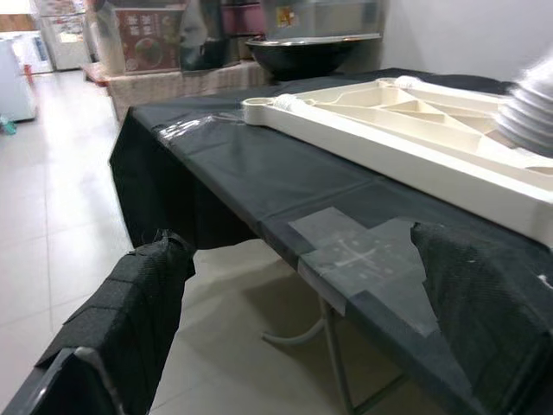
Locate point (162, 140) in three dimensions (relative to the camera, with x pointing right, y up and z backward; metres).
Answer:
(-0.208, 0.113, -0.602)

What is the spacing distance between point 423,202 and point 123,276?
0.335m

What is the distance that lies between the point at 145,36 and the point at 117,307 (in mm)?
1274

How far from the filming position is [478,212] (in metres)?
0.325

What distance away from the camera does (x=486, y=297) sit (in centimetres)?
7.2

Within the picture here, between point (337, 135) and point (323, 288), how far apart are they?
0.254 m

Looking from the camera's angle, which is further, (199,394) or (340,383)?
(199,394)

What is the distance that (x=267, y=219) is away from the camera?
0.344 metres

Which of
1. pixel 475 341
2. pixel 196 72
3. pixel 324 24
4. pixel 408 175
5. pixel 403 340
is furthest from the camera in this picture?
pixel 196 72

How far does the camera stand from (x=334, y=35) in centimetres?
105.9

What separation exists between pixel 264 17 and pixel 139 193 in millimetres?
734

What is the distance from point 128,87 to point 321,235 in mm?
1063

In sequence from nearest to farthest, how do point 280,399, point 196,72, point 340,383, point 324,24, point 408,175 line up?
point 408,175
point 340,383
point 280,399
point 324,24
point 196,72

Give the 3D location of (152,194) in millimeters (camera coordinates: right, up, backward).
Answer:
(-318, 27, -853)

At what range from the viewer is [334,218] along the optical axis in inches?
13.36

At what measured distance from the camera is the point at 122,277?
0.077 m

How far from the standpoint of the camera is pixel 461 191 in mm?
336

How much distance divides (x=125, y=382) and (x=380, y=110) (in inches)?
21.36

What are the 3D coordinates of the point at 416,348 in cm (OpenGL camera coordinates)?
(7.9, -8.5, -20.9)

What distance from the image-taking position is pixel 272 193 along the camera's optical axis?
388 millimetres

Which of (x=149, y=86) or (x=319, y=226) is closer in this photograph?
(x=319, y=226)

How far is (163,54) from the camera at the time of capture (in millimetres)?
1177

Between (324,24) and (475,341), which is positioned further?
(324,24)
